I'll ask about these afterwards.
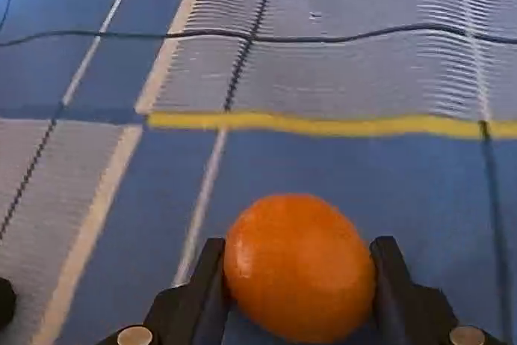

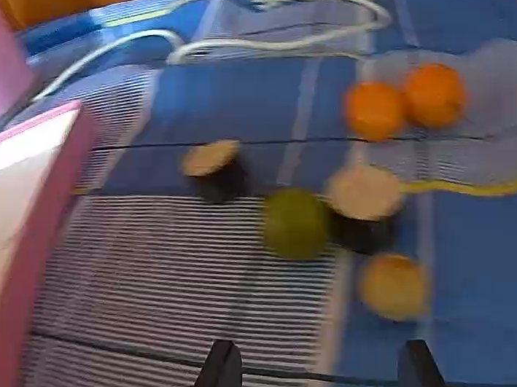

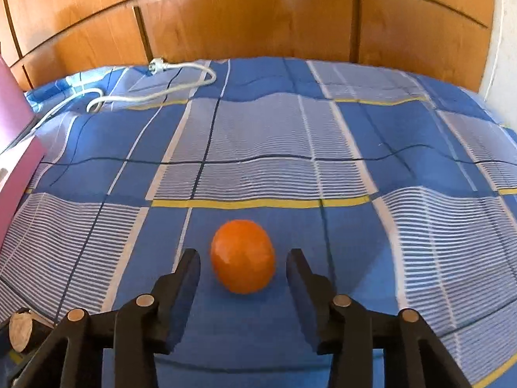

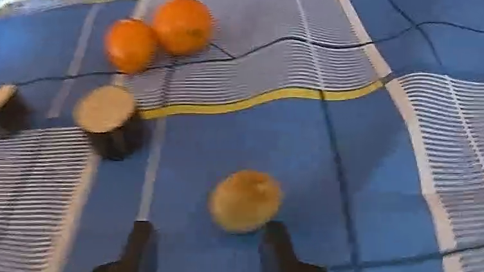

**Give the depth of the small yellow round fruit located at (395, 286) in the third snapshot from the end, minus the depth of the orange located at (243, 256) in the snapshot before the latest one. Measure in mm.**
59

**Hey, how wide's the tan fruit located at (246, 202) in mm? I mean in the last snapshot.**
31

